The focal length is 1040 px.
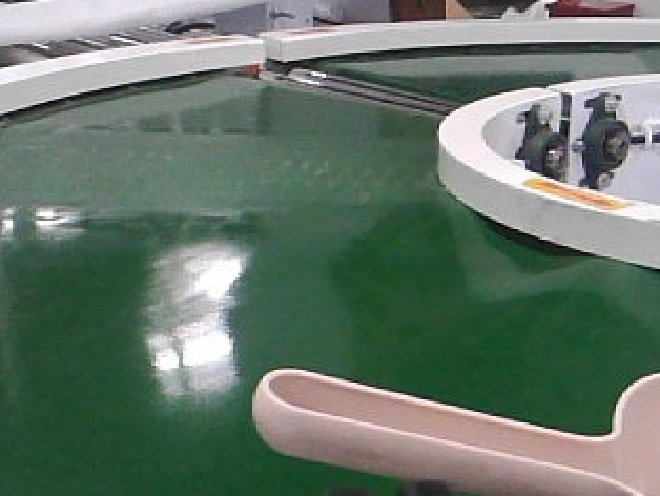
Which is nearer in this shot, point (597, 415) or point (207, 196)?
point (597, 415)

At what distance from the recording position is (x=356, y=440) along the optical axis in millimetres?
315

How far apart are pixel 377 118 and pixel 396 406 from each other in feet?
2.73

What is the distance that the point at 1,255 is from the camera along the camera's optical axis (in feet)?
2.39

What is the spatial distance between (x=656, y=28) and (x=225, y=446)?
57.12 inches

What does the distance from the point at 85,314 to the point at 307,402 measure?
32.9 centimetres

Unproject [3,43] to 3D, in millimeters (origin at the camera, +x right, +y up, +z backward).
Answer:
(-528, 330, -1739)

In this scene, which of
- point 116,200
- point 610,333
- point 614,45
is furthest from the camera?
point 614,45

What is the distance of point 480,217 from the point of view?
797mm

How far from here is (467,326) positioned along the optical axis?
1.999 feet

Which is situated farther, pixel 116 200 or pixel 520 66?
pixel 520 66

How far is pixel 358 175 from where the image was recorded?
920 millimetres

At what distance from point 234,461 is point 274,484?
0.03m

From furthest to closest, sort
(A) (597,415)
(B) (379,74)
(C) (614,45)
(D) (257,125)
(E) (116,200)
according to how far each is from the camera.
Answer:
(C) (614,45) → (B) (379,74) → (D) (257,125) → (E) (116,200) → (A) (597,415)

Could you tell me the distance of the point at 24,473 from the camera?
0.46 m

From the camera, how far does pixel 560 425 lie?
1.625 feet

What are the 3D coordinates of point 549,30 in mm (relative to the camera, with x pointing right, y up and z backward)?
(360, 358, -1715)

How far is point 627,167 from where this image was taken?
1.17 metres

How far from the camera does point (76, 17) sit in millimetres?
1813

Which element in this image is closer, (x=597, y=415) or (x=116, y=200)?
(x=597, y=415)

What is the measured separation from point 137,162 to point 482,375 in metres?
0.51

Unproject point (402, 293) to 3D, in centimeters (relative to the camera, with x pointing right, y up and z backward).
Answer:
(4.6, -2.9, -66.1)

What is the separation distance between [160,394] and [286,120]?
25.29 inches
